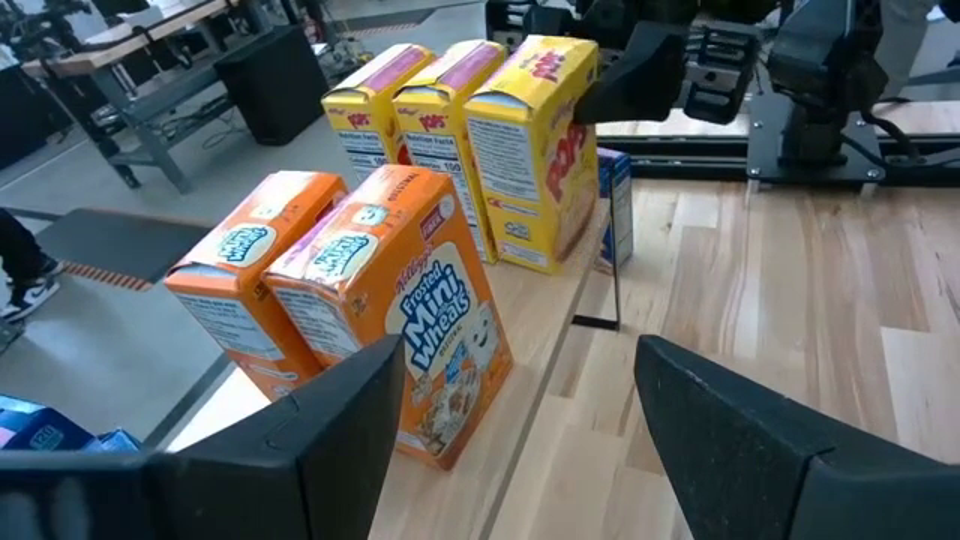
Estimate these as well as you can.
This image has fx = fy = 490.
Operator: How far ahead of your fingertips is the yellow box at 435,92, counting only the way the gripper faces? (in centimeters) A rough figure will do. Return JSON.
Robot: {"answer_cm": 18}
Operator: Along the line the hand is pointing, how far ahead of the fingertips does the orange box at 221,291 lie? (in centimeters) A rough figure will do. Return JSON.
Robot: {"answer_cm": 6}
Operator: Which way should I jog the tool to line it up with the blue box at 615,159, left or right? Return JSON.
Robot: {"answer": "right"}
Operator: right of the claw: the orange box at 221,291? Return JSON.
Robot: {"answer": false}
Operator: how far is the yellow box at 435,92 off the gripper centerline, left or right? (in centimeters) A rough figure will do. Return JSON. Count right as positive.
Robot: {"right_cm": -4}
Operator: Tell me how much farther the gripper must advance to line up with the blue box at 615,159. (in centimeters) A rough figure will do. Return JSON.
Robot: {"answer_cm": 35}
